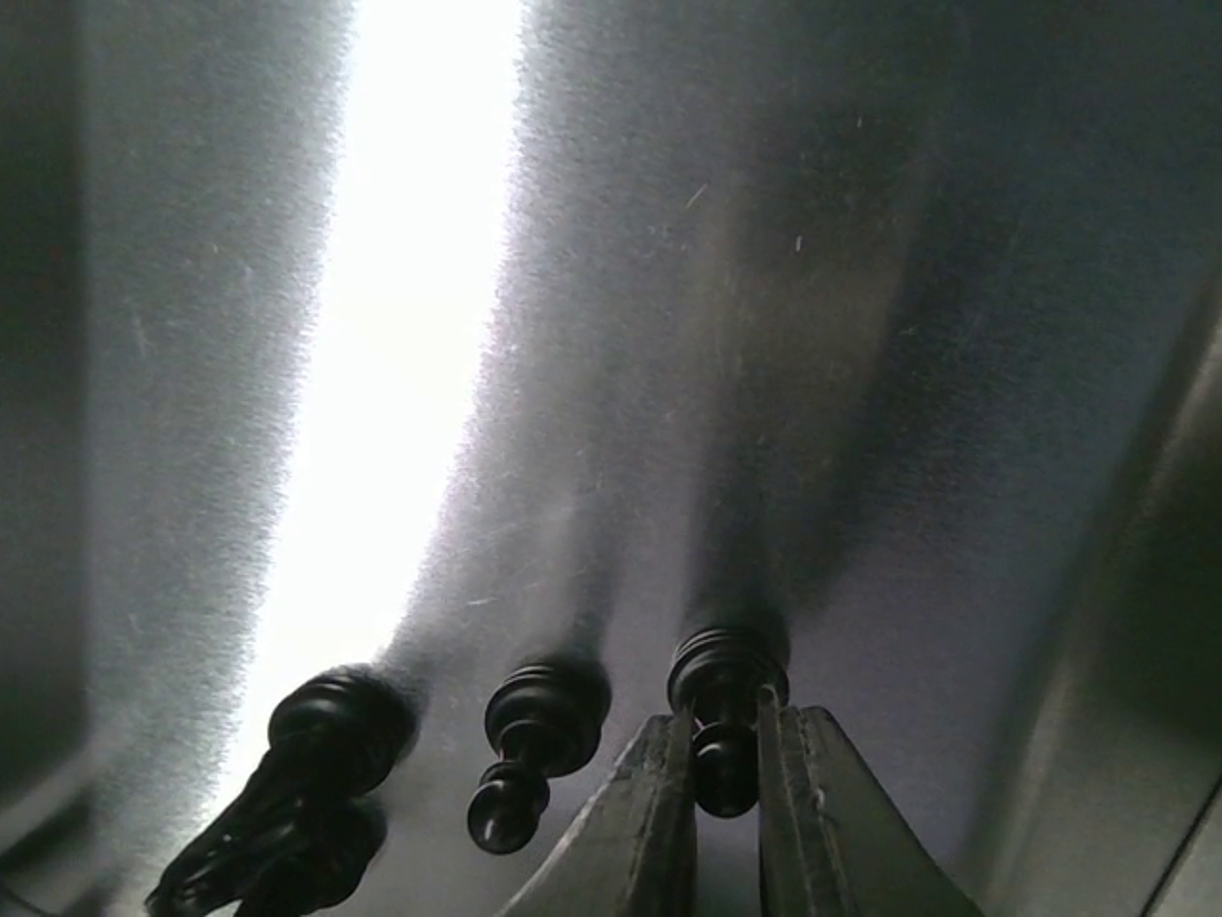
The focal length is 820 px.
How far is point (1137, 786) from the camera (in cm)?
11.4
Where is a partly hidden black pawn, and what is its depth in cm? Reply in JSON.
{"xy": [550, 702], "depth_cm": 10.7}
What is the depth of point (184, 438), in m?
0.104
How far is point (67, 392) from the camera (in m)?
0.102
